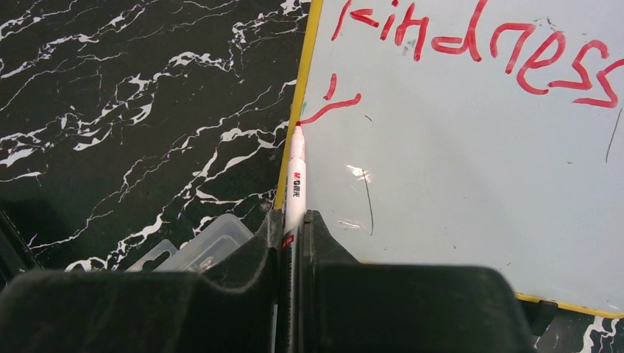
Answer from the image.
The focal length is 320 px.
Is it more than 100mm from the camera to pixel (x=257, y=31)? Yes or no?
Yes.

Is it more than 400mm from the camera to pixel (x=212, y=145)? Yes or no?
No.

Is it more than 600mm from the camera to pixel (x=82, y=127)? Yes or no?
No.

